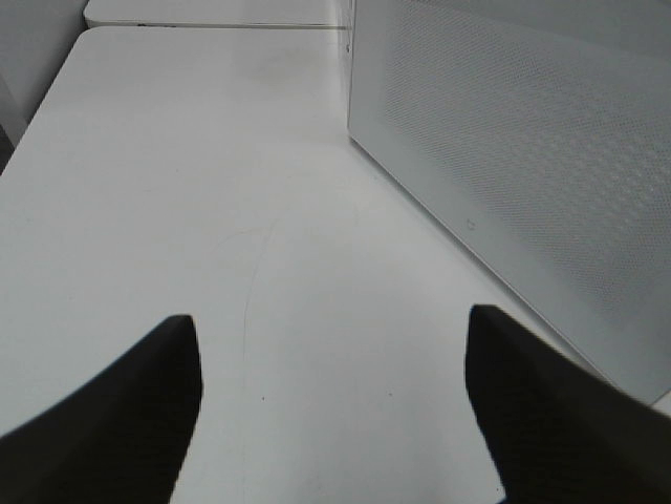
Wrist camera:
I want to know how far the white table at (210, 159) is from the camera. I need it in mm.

530 mm.

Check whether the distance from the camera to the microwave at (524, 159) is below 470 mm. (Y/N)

Y.

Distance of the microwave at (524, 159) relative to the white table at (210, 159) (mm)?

313 mm.

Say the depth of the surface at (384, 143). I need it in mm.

491 mm.

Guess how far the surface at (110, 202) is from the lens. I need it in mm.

490 mm.

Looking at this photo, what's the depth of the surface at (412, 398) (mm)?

372 mm.

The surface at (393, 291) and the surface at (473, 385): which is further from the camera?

The surface at (393, 291).

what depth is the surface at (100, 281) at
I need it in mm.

432 mm.

